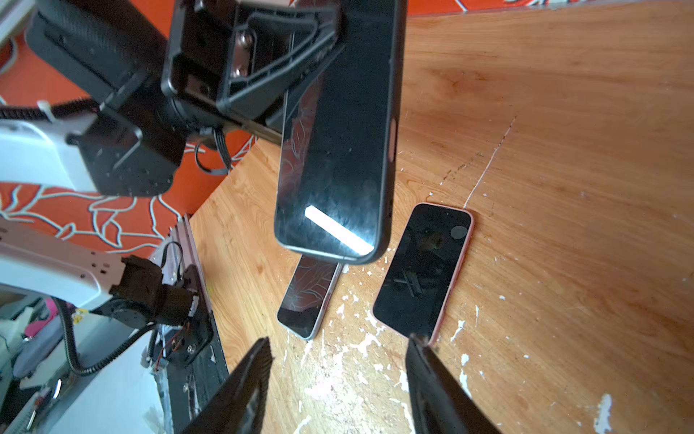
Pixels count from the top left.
If the gripper moved right, as seen from its wrist camera, would that carry it toward the bare phone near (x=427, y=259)?
=> yes
Measured horizontally, which side edge of the photo is a shorter distance from the pink case near (x=466, y=211): right or left?
=> right
